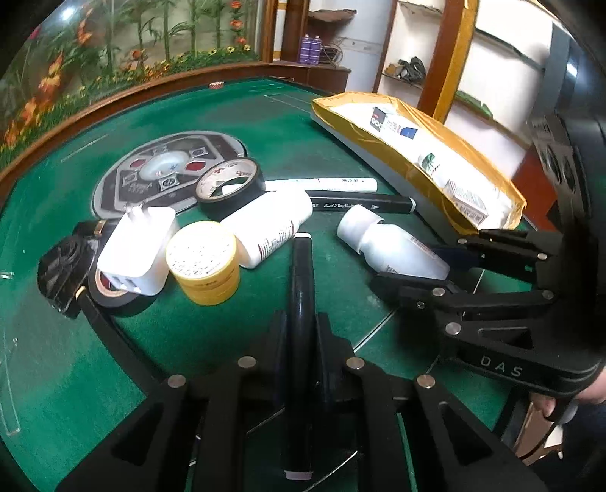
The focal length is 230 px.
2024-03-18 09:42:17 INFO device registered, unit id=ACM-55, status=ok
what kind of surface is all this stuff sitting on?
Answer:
a green table top with a wooden rim
whether the black marker seen at 302,288 is farther from the viewer than the point at 181,122
Answer:
no
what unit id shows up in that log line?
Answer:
ACM-55
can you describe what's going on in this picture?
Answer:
a black gripper is reaching over a cluttered table, with a dark pen-like marker between its jaws. around it are white bottles, rolls of tape, a white plug adapter and more markers, plus a tray lined with yellow material holding some small items. shelves and a flowery, leafy backdrop are visible behind.
Quick one: how much further out is the point at 371,215 than the point at 250,354 (m)? Roughly is fine.
Answer:
0.07
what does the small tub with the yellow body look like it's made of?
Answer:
it looks like it's made of plastic.
Depth estimate for the point at 381,245, please. Use m. Roughly is fine.
Answer:
0.14
